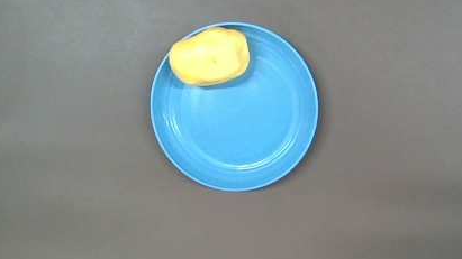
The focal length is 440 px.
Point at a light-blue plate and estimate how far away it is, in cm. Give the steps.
Position in the image: (239, 133)
Edge pixels: (151, 107), (317, 107)
Span in pixels = 317 − 151 = 166 px
Real span ≈ 19.9 cm
Depth = focal length × real span / span in pixels = 440 × 19.9 / 166 = 52.7 cm
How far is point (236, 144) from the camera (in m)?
0.537
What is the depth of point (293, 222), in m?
0.557
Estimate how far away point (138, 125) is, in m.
0.545
